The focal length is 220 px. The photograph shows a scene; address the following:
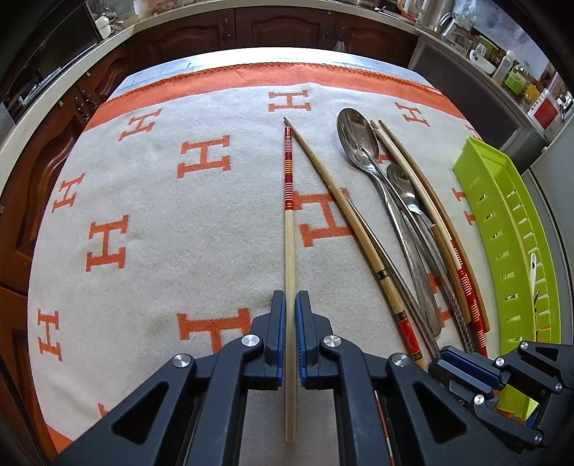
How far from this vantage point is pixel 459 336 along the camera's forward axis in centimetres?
12.2

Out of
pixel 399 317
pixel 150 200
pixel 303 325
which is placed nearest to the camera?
pixel 303 325

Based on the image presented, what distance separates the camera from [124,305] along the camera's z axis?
0.381 ft

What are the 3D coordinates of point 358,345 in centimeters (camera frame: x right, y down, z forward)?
(4.4, 6.2, 12.0)

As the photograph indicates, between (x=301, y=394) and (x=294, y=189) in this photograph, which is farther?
(x=294, y=189)

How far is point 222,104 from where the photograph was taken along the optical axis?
19.8 cm

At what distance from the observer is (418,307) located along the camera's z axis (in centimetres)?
12.8

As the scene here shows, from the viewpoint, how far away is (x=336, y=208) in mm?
155

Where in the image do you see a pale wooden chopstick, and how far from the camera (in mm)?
[289,233], 145 mm

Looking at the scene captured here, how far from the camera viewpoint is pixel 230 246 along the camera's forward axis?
0.454ft

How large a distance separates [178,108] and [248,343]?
0.25 metres

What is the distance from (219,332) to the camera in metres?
0.12

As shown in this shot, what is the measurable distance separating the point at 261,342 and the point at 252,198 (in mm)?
104

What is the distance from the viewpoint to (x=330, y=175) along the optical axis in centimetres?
16.2

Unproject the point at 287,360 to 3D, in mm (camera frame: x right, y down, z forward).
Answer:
(1, 67, 115)

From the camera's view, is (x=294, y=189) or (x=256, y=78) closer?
(x=294, y=189)

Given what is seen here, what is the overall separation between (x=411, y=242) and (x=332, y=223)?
2.48 inches

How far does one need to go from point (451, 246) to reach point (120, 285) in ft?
0.82
